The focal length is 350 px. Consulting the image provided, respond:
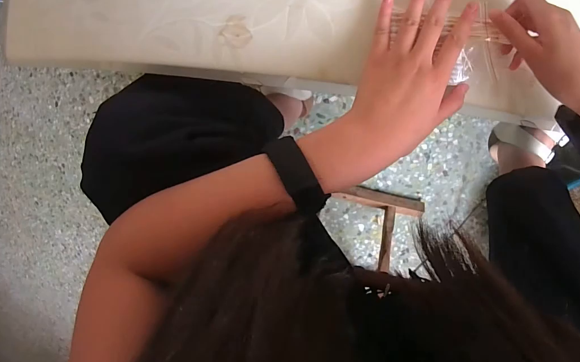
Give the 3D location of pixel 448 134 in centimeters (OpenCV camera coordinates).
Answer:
(34.2, -9.7, 69.0)

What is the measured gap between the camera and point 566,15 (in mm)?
180

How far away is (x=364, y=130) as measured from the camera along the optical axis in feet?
0.791

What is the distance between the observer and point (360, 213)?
797 millimetres

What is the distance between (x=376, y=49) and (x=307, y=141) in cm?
10.0

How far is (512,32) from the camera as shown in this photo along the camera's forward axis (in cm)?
21.6

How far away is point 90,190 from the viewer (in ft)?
0.886

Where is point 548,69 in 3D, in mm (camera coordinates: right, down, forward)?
(194, -81, 199)

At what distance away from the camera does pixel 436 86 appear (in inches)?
9.87

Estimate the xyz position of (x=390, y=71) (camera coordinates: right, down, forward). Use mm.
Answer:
(78, -85, 252)

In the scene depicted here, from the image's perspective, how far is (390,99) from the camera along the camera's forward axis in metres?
0.244

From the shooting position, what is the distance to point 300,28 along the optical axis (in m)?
0.290

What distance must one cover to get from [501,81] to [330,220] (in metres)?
0.576

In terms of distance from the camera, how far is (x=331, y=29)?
11.24 inches
